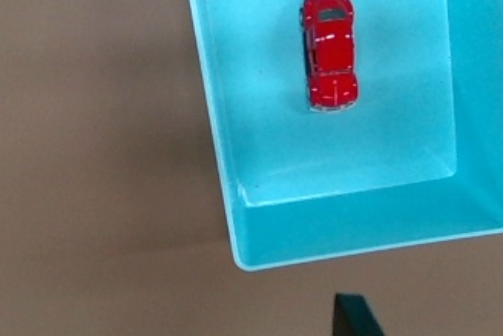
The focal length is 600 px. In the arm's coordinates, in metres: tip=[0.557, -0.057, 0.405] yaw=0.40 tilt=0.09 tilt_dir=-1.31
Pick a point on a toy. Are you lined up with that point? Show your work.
Toy: at (329, 51)
Going straight down, the gripper lands at: (192, 67)
Offset right in the picture ≈ 0.119 m
Offset up in the picture ≈ 0.019 m
Picture right, in the arm's axes = (cos(yaw), sin(yaw)) = (cos(0.40), sin(0.40)) = (0.921, 0.389)
Picture up, in the arm's axes = (-sin(yaw), cos(yaw)) = (-0.389, 0.921)
Move = offset right × picture right + offset up × picture up = 0.119 × (0.921, 0.389) + 0.019 × (-0.389, 0.921) = (0.102, 0.064) m
New position = tip + move = (0.557, -0.057) + (0.102, 0.064) = (0.659, 0.007) m
Distance to move = √(0.102² + 0.064²) = 0.120 m
Lined up (within 0.02 m)? 0.120 ≥ 0.02, so no
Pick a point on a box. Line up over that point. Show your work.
Box: at (376, 221)
Going straight down, the gripper lands at: (192, 67)
Offset right in the picture ≈ 0.164 m
Offset up in the picture ≈ -0.132 m
Picture right, in the arm's axes = (cos(yaw), sin(yaw)) = (cos(0.40), sin(0.40)) = (0.921, 0.389)
Picture up, in the arm's axes = (-sin(yaw), cos(yaw)) = (-0.389, 0.921)
Move = offset right × picture right + offset up × picture up = 0.164 × (0.921, 0.389) + (-0.132) × (-0.389, 0.921) = (0.202, -0.058) m
New position = tip + move = (0.557, -0.057) + (0.202, -0.058) = (0.759, -0.115) m
Distance to move = √(0.202² + (-0.058)²) = 0.210 m
Already lined up (within 0.02 m)? 0.210 ≥ 0.02, so no
